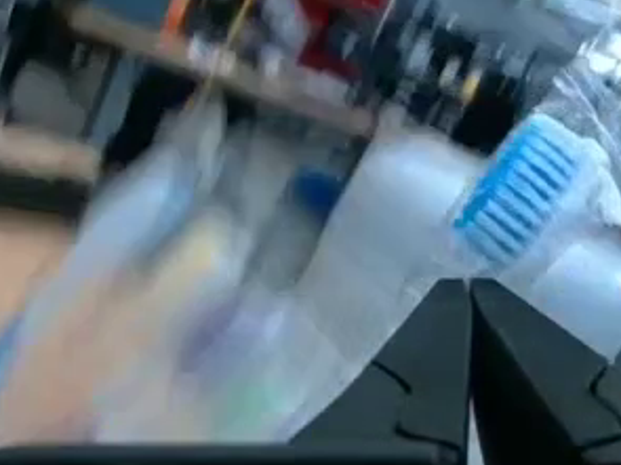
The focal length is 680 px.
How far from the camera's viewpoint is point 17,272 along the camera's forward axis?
48.0 centimetres

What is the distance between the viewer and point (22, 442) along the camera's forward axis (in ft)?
0.64

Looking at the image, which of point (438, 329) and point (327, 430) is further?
point (438, 329)

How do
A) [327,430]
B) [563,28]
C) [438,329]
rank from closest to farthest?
[327,430]
[438,329]
[563,28]

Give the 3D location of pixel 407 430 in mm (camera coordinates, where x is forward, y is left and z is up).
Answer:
(61, -9, -17)

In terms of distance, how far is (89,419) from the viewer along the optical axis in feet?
0.60

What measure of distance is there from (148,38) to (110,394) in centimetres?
205.3

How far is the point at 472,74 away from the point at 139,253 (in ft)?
14.67

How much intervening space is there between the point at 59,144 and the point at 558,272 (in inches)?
24.70

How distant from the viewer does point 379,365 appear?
7.5cm

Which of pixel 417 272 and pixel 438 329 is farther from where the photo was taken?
pixel 417 272

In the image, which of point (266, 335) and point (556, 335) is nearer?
point (556, 335)

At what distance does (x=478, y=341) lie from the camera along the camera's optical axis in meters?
0.09

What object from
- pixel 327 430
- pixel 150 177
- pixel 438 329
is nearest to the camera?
pixel 327 430

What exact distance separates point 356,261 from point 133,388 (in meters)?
0.07

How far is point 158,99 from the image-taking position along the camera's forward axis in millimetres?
2732

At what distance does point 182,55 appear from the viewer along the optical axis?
2.15m

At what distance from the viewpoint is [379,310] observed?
187 mm

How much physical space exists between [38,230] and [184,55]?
1702 mm

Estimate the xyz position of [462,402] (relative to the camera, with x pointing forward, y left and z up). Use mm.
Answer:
(65, -15, -16)

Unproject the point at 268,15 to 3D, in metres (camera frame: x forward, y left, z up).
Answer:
(2.517, 0.149, 0.805)

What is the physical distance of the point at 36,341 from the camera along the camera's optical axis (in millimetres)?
179

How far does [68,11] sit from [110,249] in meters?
2.03
